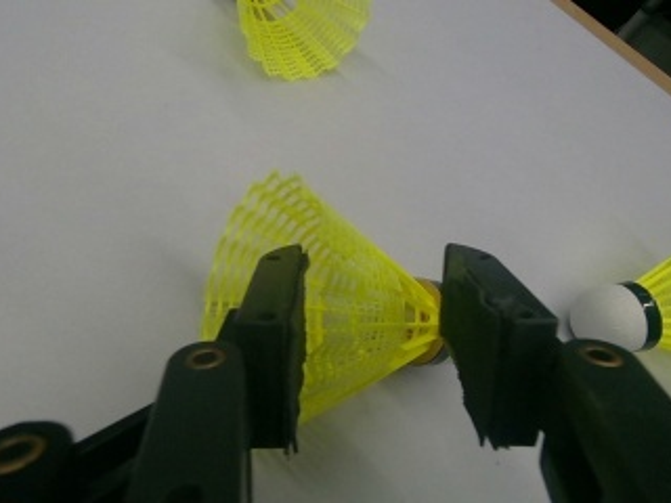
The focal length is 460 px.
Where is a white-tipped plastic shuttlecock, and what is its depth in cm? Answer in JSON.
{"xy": [302, 32], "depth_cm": 21.7}
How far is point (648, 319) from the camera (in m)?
0.157
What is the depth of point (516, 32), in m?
0.309
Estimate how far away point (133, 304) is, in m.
0.132
